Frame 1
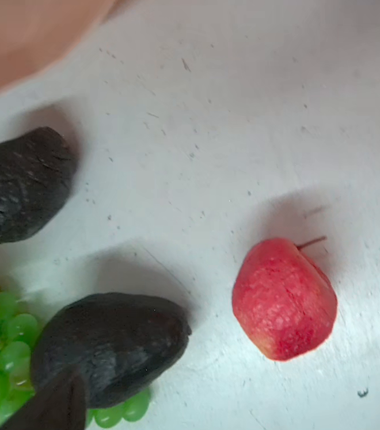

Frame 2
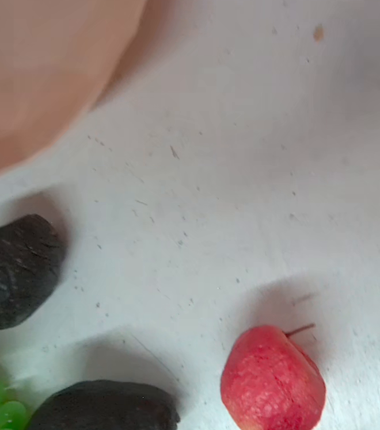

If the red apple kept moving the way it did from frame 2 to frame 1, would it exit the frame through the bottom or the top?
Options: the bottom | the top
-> the top
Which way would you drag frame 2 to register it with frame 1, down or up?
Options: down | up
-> up
